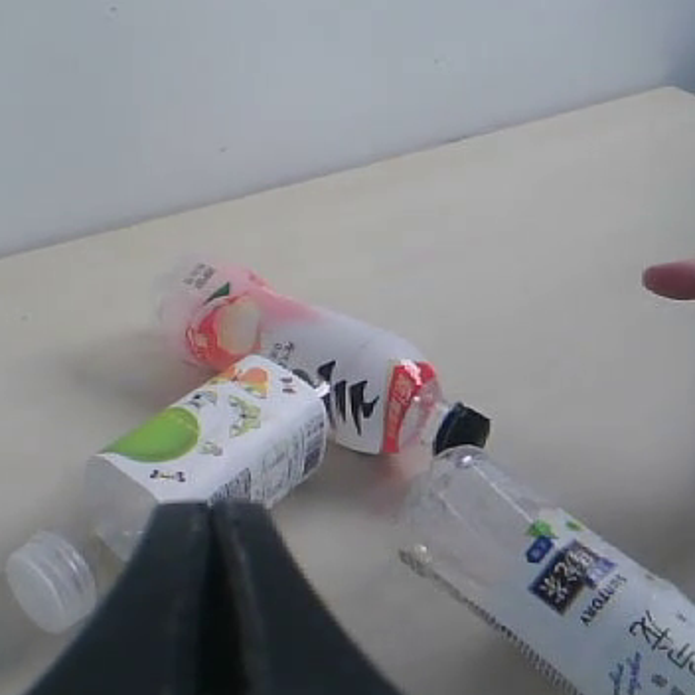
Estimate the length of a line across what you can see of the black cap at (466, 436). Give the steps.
Actual size ≈ 2.7 cm
Endpoints: (440, 425), (485, 445)
Size in pixels = sqrt((485 - 440)^2 + (445 - 425)^2) = 49 px
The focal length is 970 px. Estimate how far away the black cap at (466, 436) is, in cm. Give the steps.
Distance from the camera = focal length * actual size / size in pixels = 970 * 2.7 / 49 = 53.4 cm
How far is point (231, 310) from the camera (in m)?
0.549
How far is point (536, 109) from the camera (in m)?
0.907
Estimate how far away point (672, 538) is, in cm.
49.5
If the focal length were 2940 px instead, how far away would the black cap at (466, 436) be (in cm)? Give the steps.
Distance from the camera = focal length * actual size / size in pixels = 2940 * 2.7 / 49 = 162.0 cm
